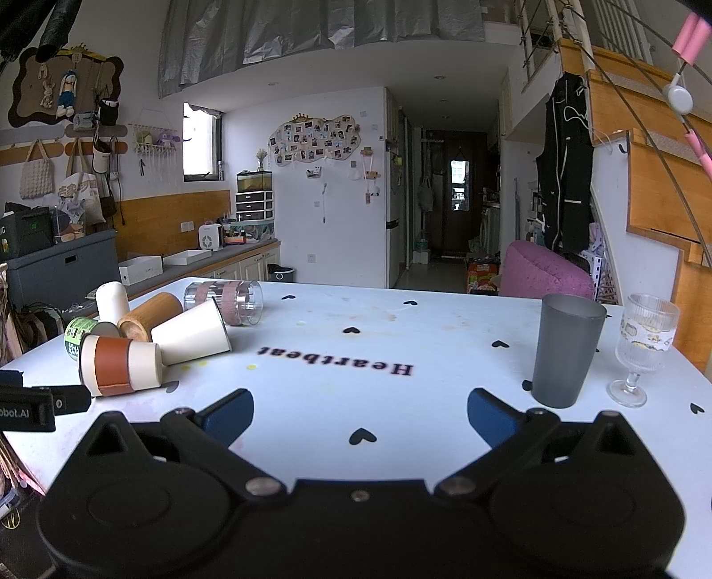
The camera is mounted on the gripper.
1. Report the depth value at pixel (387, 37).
151.3 cm
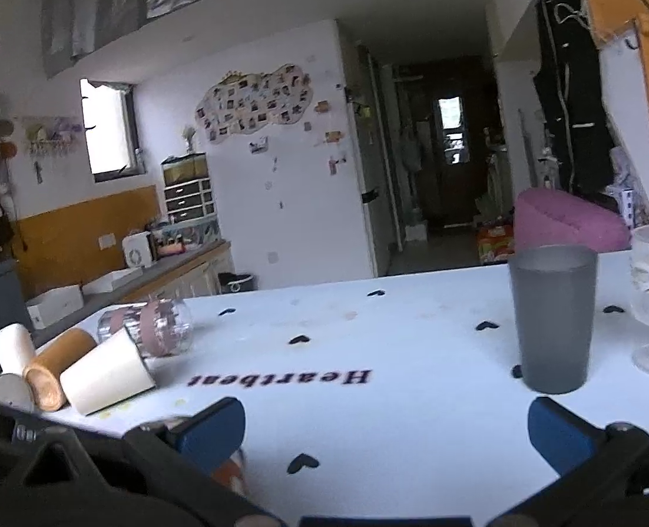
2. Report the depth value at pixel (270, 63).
295.1 cm
